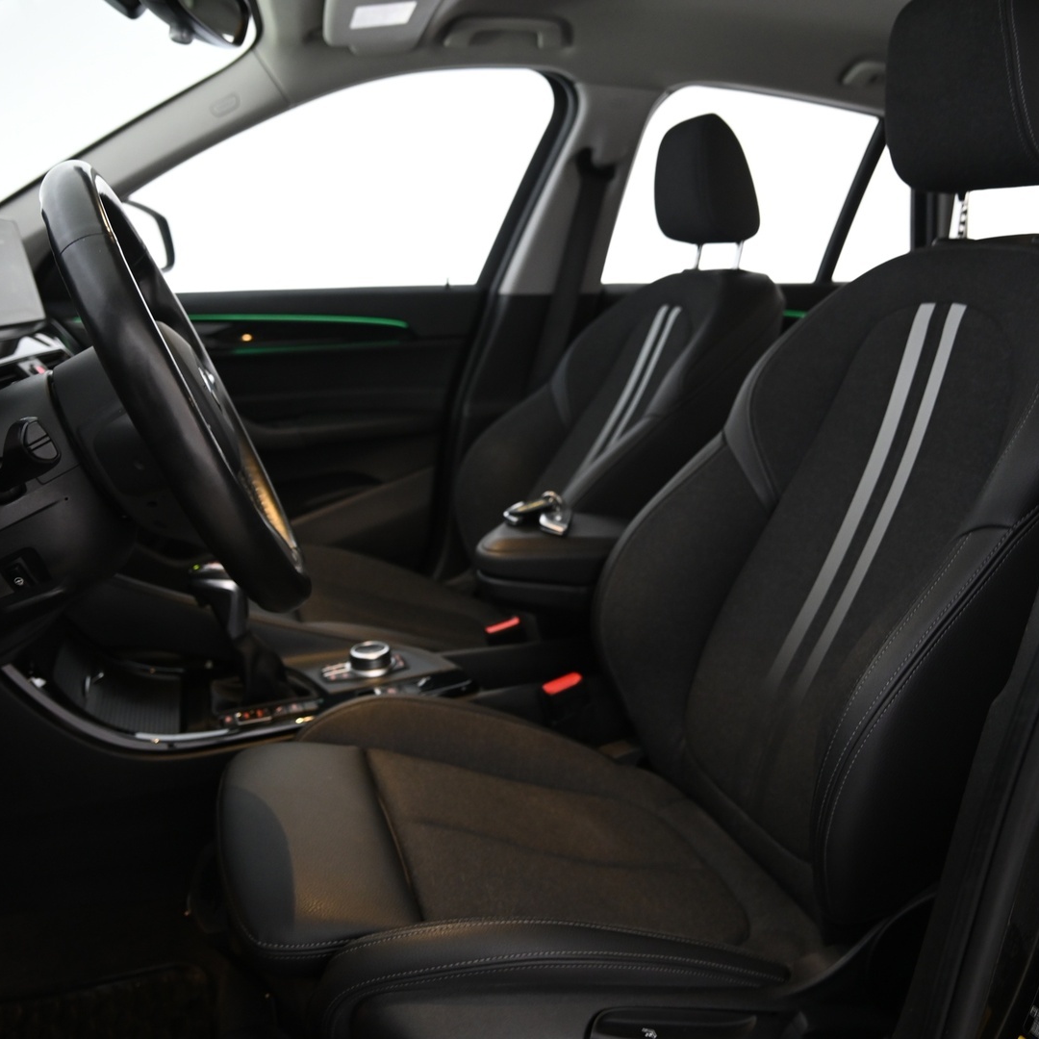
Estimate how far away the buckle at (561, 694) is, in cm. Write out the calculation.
Edge pixels: (541, 704), (586, 686)
Real size: about 5.9 cm
Size in pixels = sqrt((586 - 541)^2 + (704 - 686)^2) = 48 px
Focal length: about 1040 px
Distance = focal length * real size / size in pixels = 1040 * 5.9 / 48 = 127.8 cm
